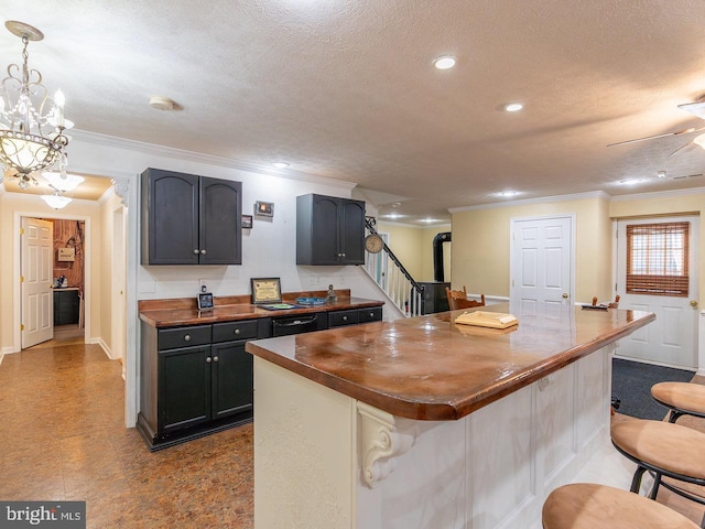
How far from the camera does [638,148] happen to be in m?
3.15

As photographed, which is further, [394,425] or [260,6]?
[260,6]

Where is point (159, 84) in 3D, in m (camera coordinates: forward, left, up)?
(2.10, 1.13, 1.05)

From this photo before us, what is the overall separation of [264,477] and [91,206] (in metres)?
6.30

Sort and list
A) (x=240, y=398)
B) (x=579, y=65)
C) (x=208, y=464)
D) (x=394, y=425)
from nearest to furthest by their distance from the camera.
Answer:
(x=394, y=425)
(x=579, y=65)
(x=208, y=464)
(x=240, y=398)

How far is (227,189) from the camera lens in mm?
3453

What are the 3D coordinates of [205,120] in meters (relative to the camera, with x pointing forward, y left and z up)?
(2.65, 1.08, 1.06)

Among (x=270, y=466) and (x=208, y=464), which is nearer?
(x=270, y=466)

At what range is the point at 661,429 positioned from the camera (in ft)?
5.19

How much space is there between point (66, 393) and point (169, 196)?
252cm

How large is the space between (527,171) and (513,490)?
3.34m

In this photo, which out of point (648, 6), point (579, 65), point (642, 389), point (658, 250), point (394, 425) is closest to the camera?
point (394, 425)

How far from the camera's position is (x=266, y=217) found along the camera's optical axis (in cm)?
405

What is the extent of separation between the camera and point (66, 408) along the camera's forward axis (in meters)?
3.44

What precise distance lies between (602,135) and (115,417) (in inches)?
190

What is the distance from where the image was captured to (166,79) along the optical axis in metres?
2.04

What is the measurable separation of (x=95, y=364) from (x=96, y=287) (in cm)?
173

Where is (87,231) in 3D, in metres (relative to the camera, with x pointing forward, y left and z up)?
(5.99, 4.41, 0.54)

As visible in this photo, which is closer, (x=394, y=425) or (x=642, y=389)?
(x=394, y=425)

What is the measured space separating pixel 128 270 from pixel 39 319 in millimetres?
4487

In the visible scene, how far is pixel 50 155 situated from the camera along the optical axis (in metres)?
1.78

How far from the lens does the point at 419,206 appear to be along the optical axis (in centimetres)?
663

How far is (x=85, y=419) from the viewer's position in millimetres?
3230
